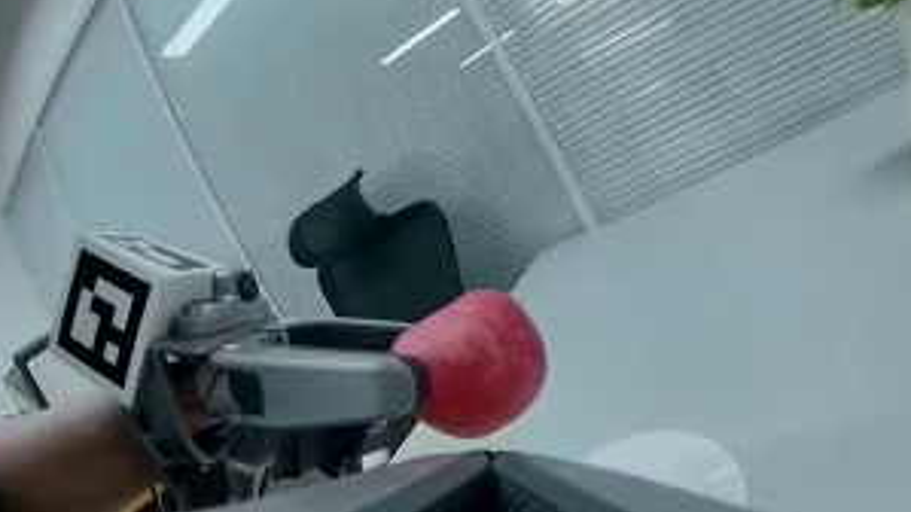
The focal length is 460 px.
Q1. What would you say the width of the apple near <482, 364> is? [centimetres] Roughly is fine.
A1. Maybe 6 cm.

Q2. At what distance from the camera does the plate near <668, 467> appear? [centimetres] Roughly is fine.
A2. Somewhere near 31 cm.

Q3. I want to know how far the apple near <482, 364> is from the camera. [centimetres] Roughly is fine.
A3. The apple near <482, 364> sits about 20 cm away.

